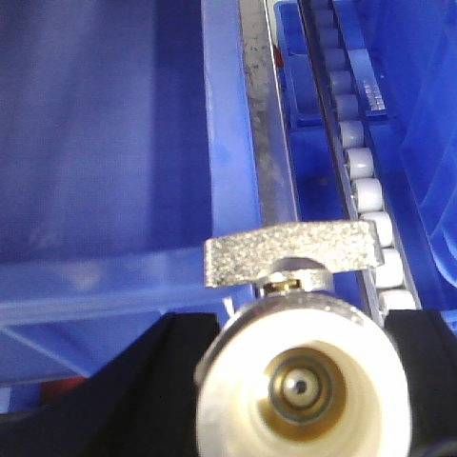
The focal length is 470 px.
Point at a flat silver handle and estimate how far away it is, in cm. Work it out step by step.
Location: (287, 255)
Edge pixels: (204, 261), (378, 239)
Size in pixels = √((378 - 204)² + (261 - 239)²) = 175 px
True size ≈ 4.4 cm
Distance = focal length × true size / size in pixels = 470 × 4.4 / 175 = 11.8 cm
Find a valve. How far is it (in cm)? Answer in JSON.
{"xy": [303, 366], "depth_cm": 9.0}
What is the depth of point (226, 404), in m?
0.082
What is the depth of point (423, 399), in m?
0.081
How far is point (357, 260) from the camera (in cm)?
11.8
